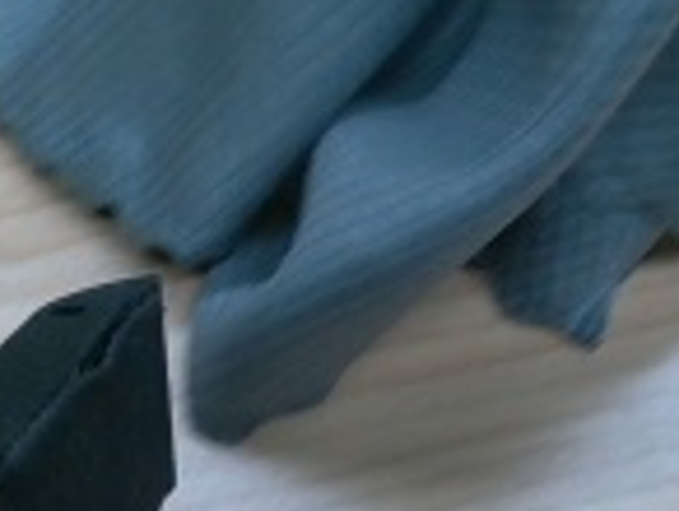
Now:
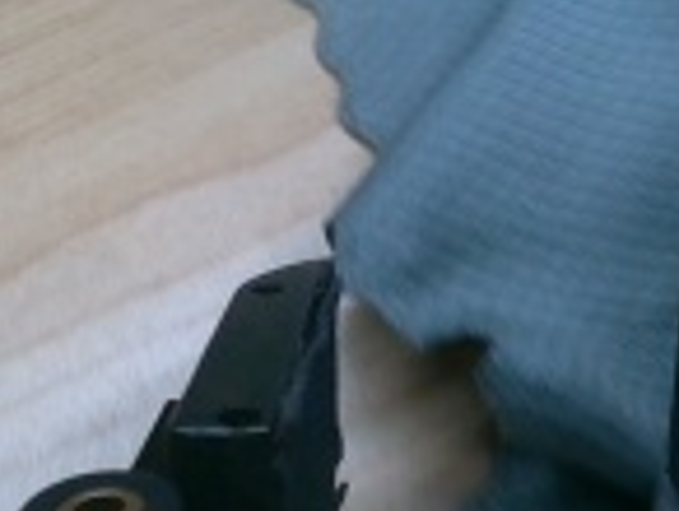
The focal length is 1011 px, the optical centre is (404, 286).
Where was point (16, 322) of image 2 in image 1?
out of view
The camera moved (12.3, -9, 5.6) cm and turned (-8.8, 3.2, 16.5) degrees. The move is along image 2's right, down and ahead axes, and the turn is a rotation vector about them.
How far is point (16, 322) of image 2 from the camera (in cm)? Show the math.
Match in image 1: out of view, so can't triangulate
Depth ≈ 13.2 cm
